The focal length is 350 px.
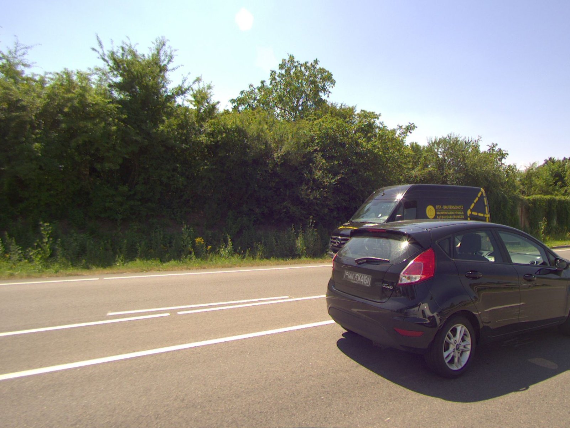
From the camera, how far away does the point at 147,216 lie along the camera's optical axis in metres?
15.1

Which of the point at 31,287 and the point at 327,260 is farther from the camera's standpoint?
the point at 31,287

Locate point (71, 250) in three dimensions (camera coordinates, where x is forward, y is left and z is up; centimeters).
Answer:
(1153, 667, -109)

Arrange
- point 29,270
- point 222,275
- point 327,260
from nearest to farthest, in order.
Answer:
1. point 327,260
2. point 222,275
3. point 29,270

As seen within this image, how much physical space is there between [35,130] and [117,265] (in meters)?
6.30

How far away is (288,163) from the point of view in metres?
15.7

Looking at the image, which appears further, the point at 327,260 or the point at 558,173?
the point at 558,173

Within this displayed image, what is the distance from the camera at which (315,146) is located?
1793cm

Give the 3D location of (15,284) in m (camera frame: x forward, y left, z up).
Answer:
(7.78, 5.63, -1.42)

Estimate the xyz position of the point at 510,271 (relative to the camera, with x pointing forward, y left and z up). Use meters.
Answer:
(3.66, -2.46, -0.61)

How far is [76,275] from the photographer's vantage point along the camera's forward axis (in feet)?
28.7

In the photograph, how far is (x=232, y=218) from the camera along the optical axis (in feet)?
52.0

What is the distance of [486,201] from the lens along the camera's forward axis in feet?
38.8

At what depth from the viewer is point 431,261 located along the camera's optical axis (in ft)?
11.0

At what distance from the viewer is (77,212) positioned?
1424 cm

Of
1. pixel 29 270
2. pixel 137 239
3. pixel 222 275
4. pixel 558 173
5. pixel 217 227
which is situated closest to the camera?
pixel 222 275

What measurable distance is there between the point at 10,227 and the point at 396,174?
16324mm

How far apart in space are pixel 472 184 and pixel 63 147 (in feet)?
70.4

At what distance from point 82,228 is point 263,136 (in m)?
7.72

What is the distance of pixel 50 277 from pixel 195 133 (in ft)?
26.1

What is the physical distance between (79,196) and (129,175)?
2024 mm

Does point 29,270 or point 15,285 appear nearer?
point 15,285

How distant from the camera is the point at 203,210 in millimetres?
15553
